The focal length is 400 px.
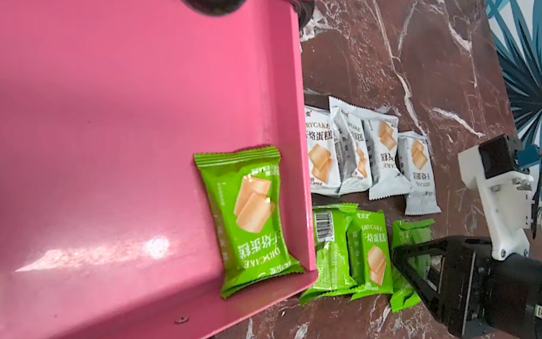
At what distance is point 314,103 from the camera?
38.2 cm

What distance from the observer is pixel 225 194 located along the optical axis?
24.1cm

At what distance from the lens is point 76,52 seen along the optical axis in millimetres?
206

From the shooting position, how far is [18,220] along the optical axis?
19.7cm

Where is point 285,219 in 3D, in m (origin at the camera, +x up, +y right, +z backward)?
(-0.031, 0.012, -0.270)

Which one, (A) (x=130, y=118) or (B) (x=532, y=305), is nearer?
(A) (x=130, y=118)

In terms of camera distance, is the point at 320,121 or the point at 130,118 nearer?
the point at 130,118

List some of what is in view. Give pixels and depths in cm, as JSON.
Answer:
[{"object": "pink drawer", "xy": [50, 102], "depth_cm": 20.1}]

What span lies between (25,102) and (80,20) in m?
0.043

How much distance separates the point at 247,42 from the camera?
10.13 inches

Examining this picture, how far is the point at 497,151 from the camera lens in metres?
0.294

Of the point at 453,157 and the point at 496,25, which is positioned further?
the point at 496,25

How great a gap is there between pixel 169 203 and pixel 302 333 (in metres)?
0.149

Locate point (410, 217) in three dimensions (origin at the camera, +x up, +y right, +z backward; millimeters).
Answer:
(-49, 152, -417)

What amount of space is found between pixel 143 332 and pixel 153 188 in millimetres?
68

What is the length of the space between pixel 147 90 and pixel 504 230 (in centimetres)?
26.7

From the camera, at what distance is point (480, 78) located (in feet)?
1.978

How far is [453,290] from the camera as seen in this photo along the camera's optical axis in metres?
0.289
